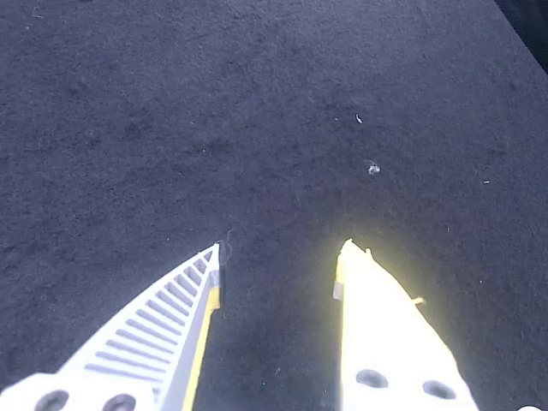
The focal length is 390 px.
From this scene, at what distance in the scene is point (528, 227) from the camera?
1.001 ft

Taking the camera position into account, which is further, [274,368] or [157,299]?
[274,368]

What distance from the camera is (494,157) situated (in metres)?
0.317

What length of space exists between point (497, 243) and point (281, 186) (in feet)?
0.565

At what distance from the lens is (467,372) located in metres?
0.243

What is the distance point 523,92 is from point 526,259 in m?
0.166

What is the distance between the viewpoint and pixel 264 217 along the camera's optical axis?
0.230 metres

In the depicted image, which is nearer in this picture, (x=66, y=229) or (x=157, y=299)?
(x=157, y=299)

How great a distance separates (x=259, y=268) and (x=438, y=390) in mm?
147

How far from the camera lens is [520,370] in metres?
0.257

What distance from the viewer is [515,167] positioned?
0.323 metres

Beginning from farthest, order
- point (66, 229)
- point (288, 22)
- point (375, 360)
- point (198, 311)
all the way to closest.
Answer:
point (288, 22), point (66, 229), point (198, 311), point (375, 360)

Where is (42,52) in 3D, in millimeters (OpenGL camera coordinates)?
(-123, 82, -217)

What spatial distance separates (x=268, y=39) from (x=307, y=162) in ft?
0.308

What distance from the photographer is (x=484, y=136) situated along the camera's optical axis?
0.321m

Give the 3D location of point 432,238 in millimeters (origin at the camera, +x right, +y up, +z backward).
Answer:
(115, -26, -267)

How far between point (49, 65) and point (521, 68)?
0.402 meters

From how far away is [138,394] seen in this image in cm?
7.0

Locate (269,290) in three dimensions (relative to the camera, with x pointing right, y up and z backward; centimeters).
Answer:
(0.3, -5.0, -21.6)

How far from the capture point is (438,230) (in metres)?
0.271

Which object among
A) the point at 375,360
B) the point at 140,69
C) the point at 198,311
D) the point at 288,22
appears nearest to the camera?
the point at 375,360

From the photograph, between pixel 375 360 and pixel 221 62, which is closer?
pixel 375 360

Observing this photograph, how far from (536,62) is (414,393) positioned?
1.419ft
